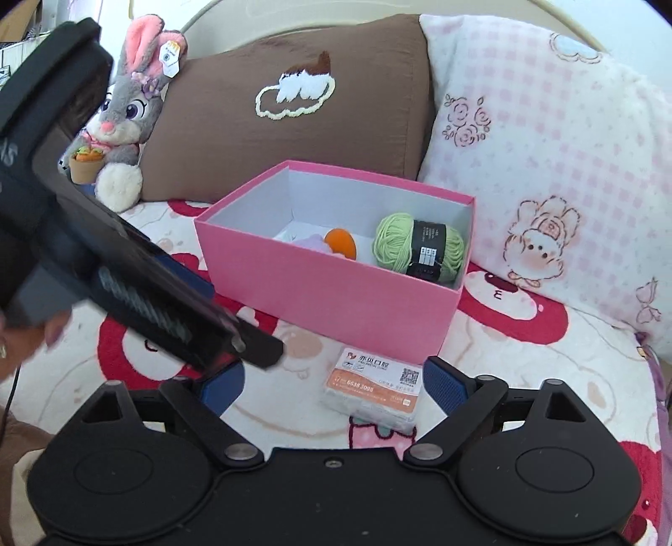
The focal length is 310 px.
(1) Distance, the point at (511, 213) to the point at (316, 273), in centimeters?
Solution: approx. 27.5 centimeters
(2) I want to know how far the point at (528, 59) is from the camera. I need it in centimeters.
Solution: approx. 25.1 centimeters
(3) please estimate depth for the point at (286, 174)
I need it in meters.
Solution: approx. 0.453 meters
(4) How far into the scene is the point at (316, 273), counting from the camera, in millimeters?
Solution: approx. 281 millimeters
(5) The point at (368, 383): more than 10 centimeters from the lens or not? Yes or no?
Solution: yes
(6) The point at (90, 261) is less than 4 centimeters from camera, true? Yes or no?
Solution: no
